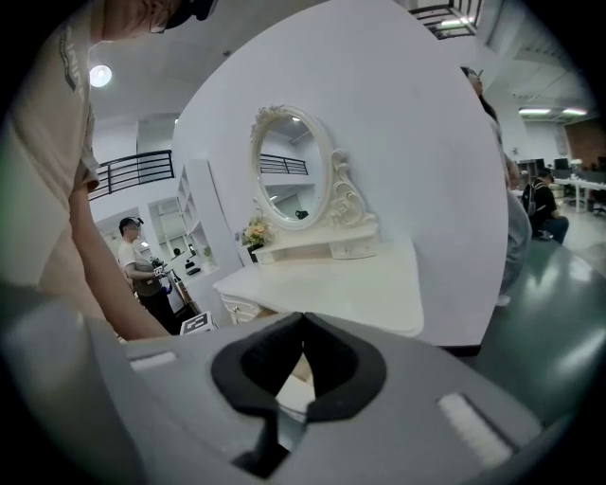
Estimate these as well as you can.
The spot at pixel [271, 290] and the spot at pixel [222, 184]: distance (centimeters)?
~126.6cm
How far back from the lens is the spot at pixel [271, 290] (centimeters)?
~52.2cm
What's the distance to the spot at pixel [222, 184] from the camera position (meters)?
~1.278m
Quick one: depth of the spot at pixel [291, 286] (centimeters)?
~50.2cm
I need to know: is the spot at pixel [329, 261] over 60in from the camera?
No
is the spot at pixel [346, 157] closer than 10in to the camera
No
